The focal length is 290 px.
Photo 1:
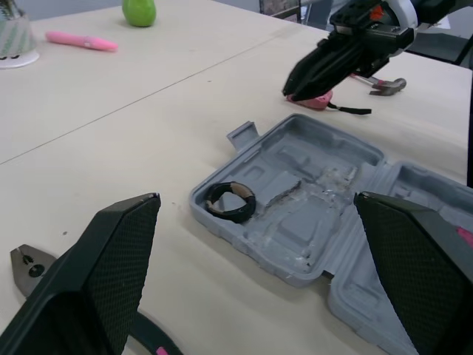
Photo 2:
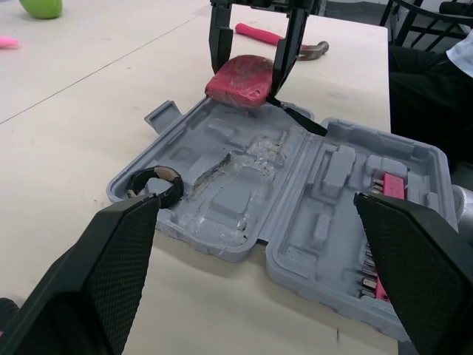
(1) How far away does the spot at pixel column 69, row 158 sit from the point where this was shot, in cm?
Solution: 27.5cm
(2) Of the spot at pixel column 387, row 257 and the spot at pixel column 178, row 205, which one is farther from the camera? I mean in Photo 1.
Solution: the spot at pixel column 178, row 205
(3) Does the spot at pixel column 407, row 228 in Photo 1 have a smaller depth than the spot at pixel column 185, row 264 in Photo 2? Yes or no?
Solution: yes
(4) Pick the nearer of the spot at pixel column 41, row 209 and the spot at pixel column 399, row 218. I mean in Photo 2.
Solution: the spot at pixel column 399, row 218
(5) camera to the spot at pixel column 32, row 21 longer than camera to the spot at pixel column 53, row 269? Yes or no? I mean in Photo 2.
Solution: yes
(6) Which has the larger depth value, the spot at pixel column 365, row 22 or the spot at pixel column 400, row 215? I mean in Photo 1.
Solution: the spot at pixel column 365, row 22
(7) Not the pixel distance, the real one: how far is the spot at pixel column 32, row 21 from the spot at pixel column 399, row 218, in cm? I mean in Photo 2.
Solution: 70.0cm
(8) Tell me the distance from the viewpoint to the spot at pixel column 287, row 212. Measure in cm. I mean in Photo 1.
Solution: 25.7cm
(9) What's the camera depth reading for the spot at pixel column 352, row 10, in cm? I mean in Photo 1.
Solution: 25.3cm
